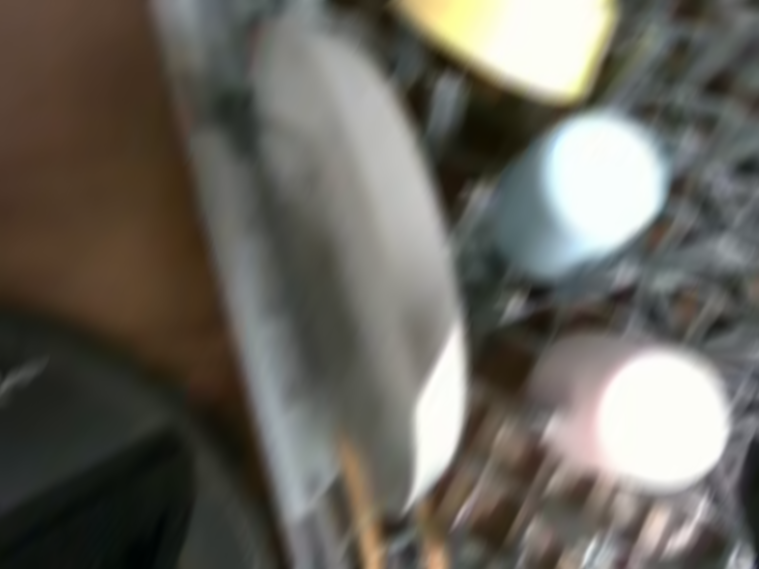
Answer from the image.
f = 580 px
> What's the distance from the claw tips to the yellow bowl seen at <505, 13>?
20.9 cm away.
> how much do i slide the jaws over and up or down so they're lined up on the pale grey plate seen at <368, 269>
Roughly 2.7 cm to the left and 0.0 cm up.
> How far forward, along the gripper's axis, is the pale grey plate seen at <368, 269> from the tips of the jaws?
It's 7.0 cm.
